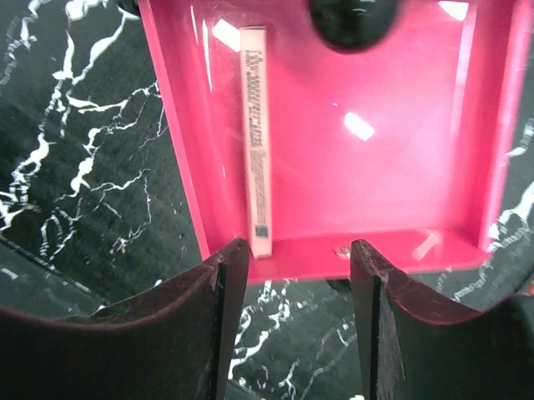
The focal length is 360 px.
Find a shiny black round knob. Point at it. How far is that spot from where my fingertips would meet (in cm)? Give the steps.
Where the fingertips would meet: pixel (296, 246), depth ≈ 14.9 cm
Shiny black round knob: pixel (353, 22), depth ≈ 10.7 cm
Ahead = object depth - fingertip depth = 10.7 - 14.9 = -4.2 cm
Right of the fingertips ≈ 1.9 cm
Down from the fingertips ≈ -7.1 cm
Straight-line distance = sqrt(ahead^2 + right^2 + down^2) = sqrt((-4.2)^2 + 1.9^2 + (-7.1)^2) = 8.5 cm
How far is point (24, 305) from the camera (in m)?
0.297
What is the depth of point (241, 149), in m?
0.212
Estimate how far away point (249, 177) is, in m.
0.202
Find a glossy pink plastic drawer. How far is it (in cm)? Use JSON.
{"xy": [392, 114], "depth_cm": 20.8}
